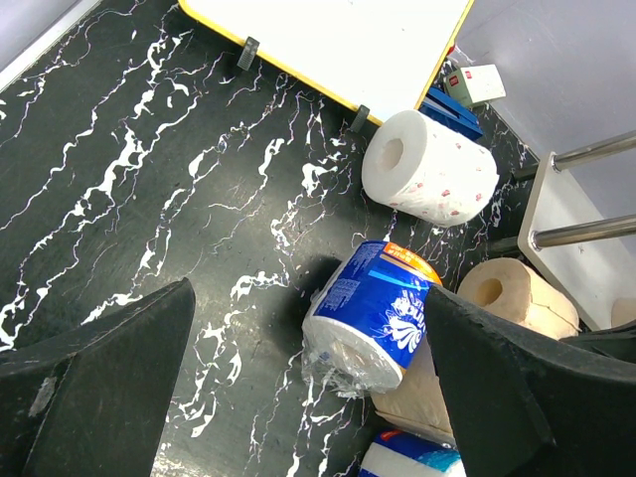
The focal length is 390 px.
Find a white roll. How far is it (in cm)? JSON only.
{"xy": [424, 171], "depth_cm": 39.9}
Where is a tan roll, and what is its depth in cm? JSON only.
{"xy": [502, 285], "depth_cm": 48.2}
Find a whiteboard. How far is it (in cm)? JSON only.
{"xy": [374, 54], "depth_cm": 43.9}
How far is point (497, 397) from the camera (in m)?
0.088
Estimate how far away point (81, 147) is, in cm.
32.2
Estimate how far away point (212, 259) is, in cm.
36.5
